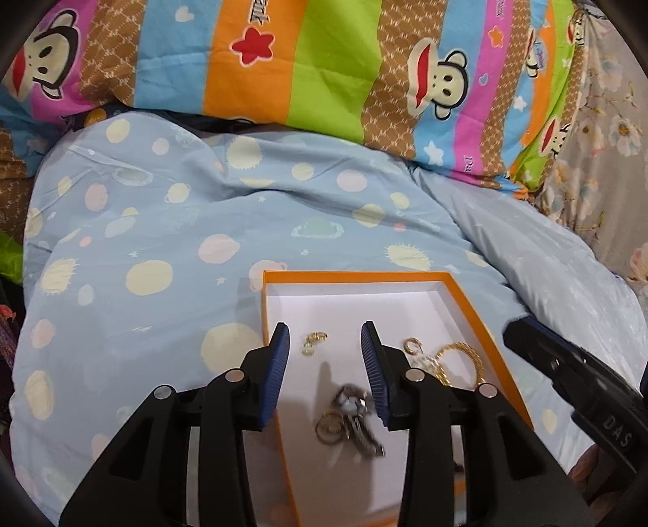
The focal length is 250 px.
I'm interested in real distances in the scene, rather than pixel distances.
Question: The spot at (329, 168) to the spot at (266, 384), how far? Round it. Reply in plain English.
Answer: The distance is about 35 cm.

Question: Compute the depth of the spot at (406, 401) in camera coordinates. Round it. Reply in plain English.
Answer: Somewhere near 7 cm.

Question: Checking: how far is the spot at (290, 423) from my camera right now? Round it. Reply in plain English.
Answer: Depth: 14 cm.

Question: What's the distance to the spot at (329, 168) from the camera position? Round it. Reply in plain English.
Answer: About 37 cm.

